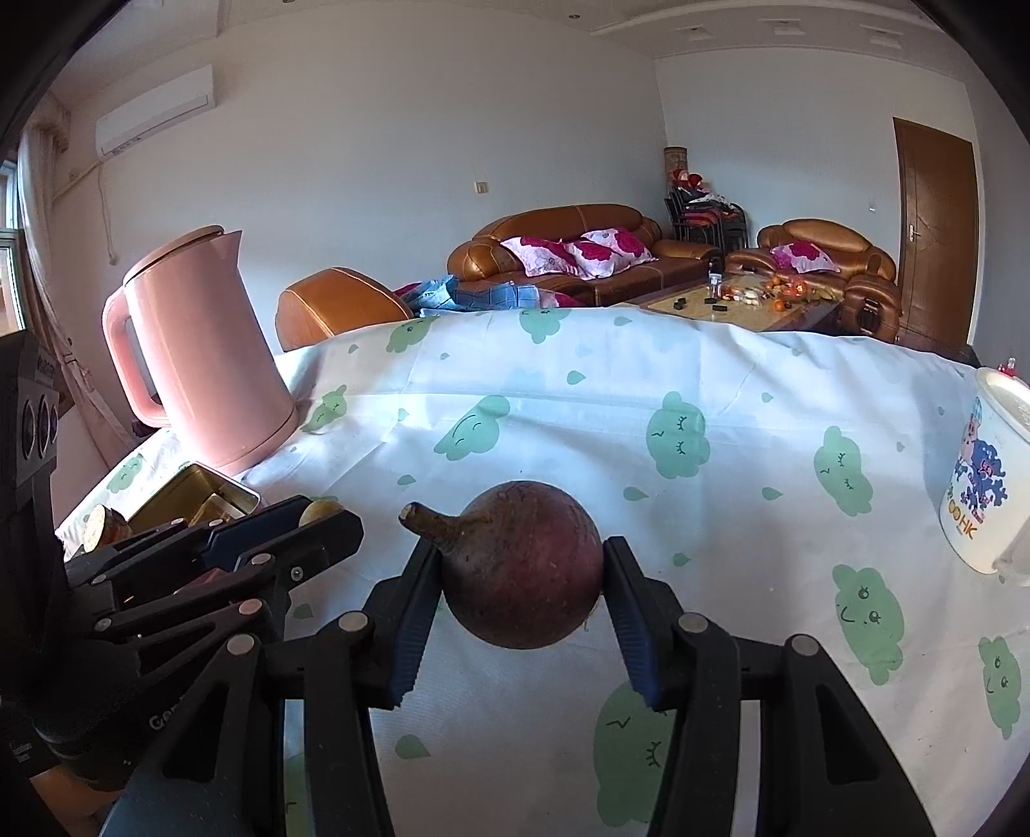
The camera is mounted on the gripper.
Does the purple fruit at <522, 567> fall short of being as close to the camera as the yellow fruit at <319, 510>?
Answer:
No
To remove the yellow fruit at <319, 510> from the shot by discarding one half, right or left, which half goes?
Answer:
Left
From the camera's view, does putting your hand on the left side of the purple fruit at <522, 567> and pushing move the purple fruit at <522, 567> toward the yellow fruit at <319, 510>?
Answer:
No
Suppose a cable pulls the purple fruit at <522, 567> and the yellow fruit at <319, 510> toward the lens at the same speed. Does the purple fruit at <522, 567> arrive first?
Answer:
Yes
